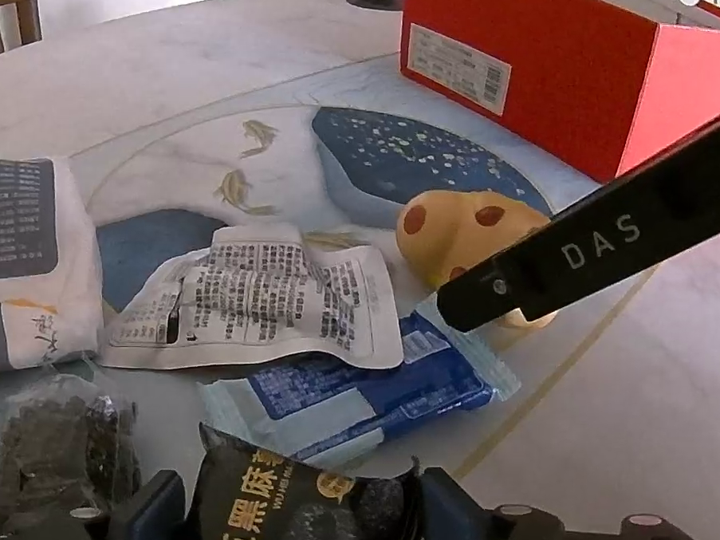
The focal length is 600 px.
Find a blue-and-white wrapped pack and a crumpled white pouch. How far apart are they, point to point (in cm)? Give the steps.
Blue-and-white wrapped pack: at (355, 392), depth ≈ 18.9 cm
Crumpled white pouch: at (259, 304), depth ≈ 20.8 cm
Offset in the image plane ≈ 4.3 cm
Depth offset = 20.8 − 18.9 = 1.9 cm
Distance = √(offset in the image plane² + depth offset²) = √(4.3² + 1.9²) = 4.7 cm
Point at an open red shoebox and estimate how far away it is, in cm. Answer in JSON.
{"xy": [570, 57], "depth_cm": 30.0}
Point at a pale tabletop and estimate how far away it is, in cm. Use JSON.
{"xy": [666, 447], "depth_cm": 18.8}
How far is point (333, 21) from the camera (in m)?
0.545
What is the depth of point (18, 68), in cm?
46.5
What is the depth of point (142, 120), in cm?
36.8
